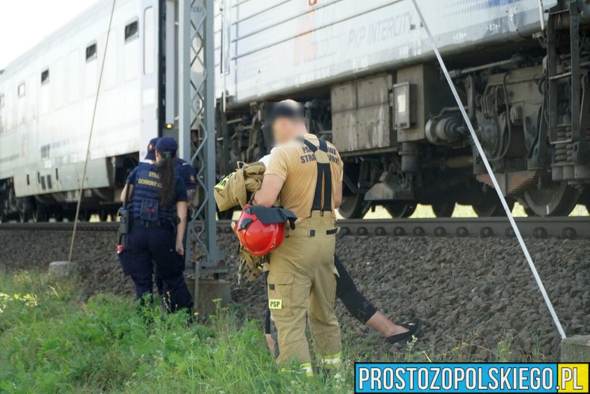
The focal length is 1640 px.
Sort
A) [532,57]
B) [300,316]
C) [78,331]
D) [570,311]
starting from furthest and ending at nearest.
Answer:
[532,57]
[78,331]
[570,311]
[300,316]

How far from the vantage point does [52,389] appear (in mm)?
10867

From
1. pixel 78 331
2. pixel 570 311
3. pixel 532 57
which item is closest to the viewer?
pixel 570 311

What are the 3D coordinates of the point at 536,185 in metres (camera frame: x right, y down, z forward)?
(2.47, -0.12, 16.78)

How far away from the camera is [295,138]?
878cm

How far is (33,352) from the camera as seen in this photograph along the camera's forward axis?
517 inches

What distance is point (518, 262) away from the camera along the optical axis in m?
13.0

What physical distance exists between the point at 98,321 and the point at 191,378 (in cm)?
396

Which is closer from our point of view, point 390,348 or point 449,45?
point 390,348

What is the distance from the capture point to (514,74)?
53.8ft

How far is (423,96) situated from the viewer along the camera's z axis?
18.0 metres

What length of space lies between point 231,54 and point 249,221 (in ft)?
52.2

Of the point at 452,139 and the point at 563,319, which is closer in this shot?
the point at 563,319

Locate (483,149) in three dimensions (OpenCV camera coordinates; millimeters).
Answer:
(1946, -487, 16906)

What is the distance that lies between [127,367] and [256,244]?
331cm

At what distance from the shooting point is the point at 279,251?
8734 millimetres

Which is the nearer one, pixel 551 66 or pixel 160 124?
pixel 551 66

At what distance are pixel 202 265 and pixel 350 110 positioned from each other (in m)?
4.94

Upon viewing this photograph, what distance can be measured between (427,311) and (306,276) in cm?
298

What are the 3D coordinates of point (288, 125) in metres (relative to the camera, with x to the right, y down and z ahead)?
(-0.03, -0.38, 8.73)

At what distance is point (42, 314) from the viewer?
16.0 metres

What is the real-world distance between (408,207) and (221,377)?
47.4 ft

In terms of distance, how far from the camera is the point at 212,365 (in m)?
9.95
